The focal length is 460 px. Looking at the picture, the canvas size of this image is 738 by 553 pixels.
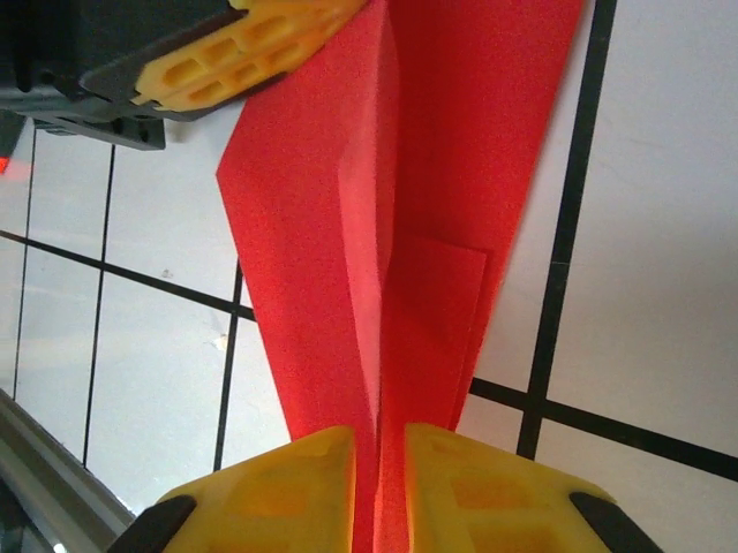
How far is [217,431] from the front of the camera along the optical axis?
0.520ft

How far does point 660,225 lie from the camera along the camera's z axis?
82 millimetres

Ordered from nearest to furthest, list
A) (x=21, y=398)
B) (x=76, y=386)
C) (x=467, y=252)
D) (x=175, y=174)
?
1. (x=467, y=252)
2. (x=175, y=174)
3. (x=76, y=386)
4. (x=21, y=398)

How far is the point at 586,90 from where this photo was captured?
90 mm

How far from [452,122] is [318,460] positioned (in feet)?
0.247

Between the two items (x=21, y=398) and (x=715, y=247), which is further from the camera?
(x=21, y=398)

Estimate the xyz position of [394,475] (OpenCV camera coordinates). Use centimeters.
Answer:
(0.6, 4.7, 10.9)

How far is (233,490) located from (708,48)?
0.107m

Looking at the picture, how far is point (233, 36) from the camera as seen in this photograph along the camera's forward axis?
100 millimetres

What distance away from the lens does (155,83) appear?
4.07 inches

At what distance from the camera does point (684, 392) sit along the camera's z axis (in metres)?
0.080

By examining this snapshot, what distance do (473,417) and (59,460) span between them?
0.789ft

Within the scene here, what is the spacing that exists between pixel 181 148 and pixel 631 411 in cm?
16.8

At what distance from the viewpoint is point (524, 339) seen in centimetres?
9.7

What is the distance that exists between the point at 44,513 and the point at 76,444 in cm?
6.1

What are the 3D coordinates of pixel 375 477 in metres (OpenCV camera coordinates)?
(0.002, 0.049, 0.112)

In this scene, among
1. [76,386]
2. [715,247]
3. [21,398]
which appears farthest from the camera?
[21,398]

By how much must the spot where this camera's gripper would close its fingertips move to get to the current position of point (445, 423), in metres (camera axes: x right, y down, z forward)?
(0.016, -0.002, 0.011)

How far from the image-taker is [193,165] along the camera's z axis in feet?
0.555

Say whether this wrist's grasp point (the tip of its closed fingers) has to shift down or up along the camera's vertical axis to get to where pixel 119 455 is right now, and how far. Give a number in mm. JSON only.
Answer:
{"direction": "down", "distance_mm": 43}

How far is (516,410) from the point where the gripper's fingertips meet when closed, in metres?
0.031

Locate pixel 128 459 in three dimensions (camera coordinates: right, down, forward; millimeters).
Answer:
(-103, 77, 195)

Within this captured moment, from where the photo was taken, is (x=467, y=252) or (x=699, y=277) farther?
(x=467, y=252)

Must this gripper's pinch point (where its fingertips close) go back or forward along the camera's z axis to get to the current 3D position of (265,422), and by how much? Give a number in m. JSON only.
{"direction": "forward", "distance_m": 0.051}

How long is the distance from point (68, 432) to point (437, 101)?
9.57 inches

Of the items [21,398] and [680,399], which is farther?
[21,398]

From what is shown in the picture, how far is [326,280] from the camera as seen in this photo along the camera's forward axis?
0.410ft
